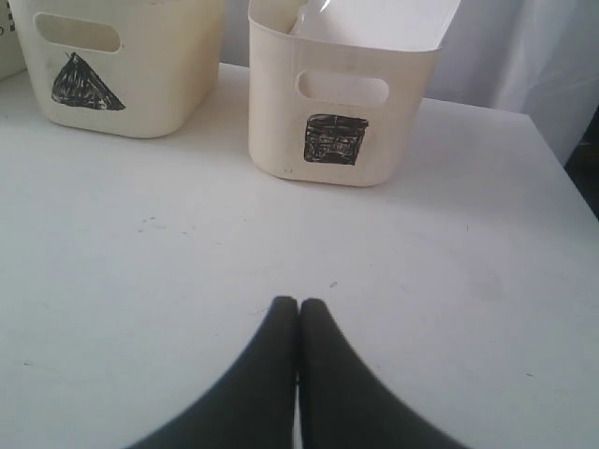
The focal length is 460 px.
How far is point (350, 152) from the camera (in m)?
0.438
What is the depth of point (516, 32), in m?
0.750
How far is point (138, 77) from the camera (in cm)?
44.0
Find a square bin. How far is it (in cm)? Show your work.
Location: (337, 122)
Edges: (250, 93), (423, 93)
Apparent size = 423 - 250 = 173 px
Physical size ≈ 16.2 cm
Distance from the camera = focal length · physical size / apparent size = 460 · 16.2 / 173 = 43.1 cm
